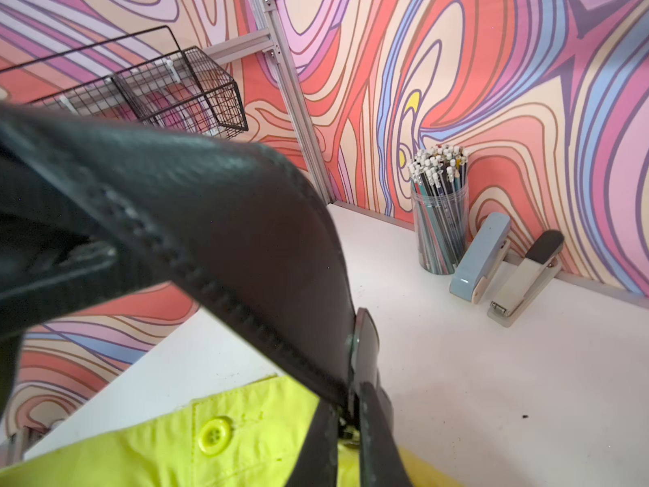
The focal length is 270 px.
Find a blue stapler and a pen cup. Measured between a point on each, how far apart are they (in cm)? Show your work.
Blue stapler: pixel (489, 247), depth ≈ 42.5 cm
Pen cup: pixel (440, 214), depth ≈ 40.9 cm
Difference in the image plane ≈ 9.4 cm
Depth difference = 42.5 − 40.9 = 1.6 cm
Total distance = √(difference in the image plane² + depth difference²) = √(9.4² + 1.6²) = 9.5 cm
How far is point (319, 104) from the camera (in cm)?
63.0
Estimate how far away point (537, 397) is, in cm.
32.0
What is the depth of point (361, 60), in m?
0.49
